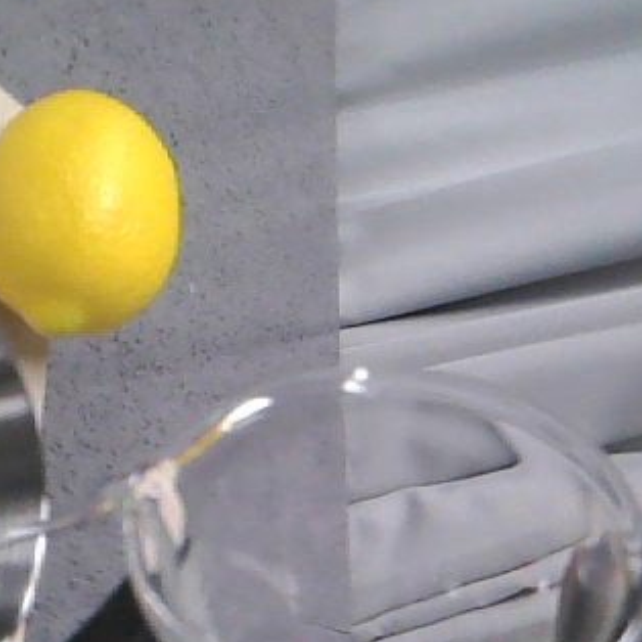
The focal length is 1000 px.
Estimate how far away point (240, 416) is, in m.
0.103
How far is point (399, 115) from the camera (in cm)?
75.9
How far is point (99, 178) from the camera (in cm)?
31.3
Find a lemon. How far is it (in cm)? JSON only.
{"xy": [78, 189], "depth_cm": 30.9}
